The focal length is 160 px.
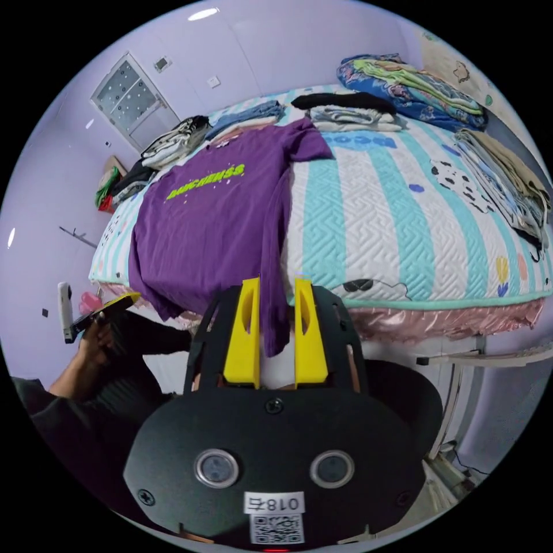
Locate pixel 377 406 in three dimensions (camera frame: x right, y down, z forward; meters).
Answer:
(0.035, 0.045, 0.041)

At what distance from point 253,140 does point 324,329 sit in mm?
573

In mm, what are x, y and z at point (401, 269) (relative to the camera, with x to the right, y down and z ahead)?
(165, -17, 180)

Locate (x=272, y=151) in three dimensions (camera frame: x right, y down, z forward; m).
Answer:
(-0.015, -0.313, 0.317)

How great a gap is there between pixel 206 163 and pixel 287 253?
0.476 m

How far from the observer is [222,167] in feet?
1.227

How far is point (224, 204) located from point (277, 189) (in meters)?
0.113

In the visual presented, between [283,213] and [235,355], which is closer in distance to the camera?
[235,355]

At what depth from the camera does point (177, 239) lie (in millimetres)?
302

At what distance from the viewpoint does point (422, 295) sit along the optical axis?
0.177 metres

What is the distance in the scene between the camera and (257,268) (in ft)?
0.785

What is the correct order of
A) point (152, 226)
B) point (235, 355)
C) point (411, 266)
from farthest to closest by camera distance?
point (152, 226), point (411, 266), point (235, 355)

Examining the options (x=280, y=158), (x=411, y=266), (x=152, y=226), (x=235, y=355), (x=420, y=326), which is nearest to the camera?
(x=235, y=355)

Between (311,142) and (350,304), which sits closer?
(350,304)

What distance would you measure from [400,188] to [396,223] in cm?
9.7

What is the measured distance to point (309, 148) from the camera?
11.23 inches

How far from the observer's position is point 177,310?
401 millimetres

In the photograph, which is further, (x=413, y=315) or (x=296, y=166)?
(x=296, y=166)

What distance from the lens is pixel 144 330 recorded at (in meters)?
0.488

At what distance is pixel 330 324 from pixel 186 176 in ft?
2.040

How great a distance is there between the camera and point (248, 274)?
0.790 ft

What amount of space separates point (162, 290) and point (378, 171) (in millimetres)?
519

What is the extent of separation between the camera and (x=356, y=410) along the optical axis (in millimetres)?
41
